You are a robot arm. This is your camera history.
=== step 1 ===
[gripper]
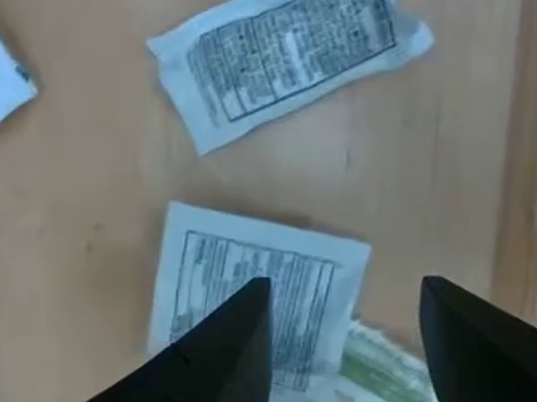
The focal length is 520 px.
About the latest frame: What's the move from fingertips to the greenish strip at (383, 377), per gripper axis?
9 mm right, 27 mm down and 13 mm forward in the gripper frame.
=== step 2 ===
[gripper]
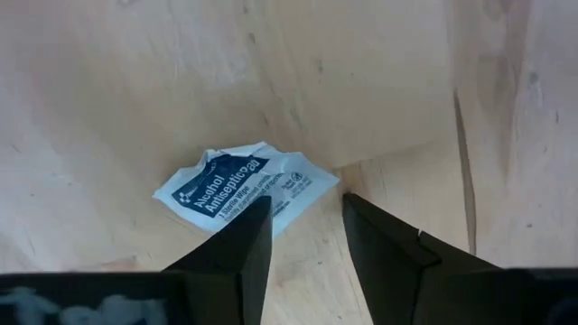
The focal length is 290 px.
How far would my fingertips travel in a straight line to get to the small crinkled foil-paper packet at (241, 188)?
About 34 mm straight-line.
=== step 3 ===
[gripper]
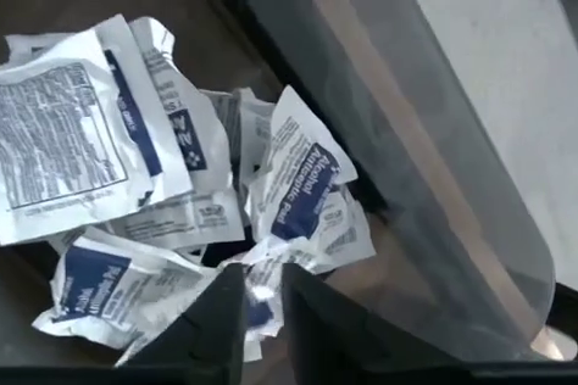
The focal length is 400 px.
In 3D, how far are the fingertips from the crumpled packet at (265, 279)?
Around 36 mm, I'd say.
